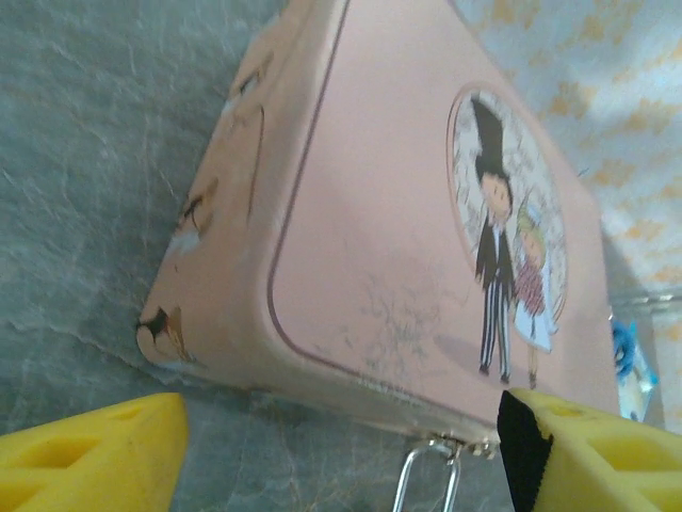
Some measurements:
**Question:** What lateral offset do the fingertips have to make up to be aligned with the tin at (405, 213) in centimetres?
**Answer:** 2.0 cm right

**Question:** What's the distance between the gripper's fingertips and the shackle at (426, 480) in centimetres?
**Answer:** 18.3 cm

**Question:** How much farther forward along the gripper's axis is the tin at (405, 213) than the fingertips in centimetres?
**Answer:** 5.6 cm

